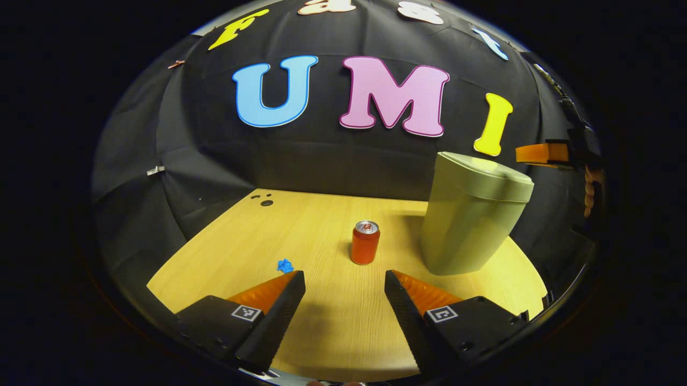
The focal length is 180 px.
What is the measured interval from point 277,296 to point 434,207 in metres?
0.386

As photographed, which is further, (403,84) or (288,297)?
(403,84)

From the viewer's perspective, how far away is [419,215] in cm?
60.1

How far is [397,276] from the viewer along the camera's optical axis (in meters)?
0.134

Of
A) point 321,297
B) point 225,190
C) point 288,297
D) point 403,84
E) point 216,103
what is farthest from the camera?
point 225,190

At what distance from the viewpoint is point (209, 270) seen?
0.967ft

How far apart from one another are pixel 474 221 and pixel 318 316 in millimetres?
343

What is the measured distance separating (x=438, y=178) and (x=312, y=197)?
51.5 cm

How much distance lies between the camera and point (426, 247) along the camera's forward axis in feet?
1.284

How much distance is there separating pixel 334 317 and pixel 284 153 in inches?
24.31

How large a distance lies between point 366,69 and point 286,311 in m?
0.651

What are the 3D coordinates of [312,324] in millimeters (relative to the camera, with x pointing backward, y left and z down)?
(-225, 56, 258)

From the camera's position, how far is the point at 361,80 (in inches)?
16.87

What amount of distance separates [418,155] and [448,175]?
28.9 centimetres

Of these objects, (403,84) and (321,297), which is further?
(403,84)

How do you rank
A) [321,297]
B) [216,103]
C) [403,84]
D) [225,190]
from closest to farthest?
1. [321,297]
2. [403,84]
3. [216,103]
4. [225,190]

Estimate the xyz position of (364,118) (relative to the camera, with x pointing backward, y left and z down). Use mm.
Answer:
(-505, -66, -297)

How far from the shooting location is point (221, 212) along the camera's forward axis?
709 millimetres

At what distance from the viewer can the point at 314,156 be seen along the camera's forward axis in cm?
61.4

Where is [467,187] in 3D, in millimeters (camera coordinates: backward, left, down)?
(-227, -201, -20)

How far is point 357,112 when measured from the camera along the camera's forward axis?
497 millimetres

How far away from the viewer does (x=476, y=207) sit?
0.226 metres

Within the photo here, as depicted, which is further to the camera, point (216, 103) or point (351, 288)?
point (216, 103)
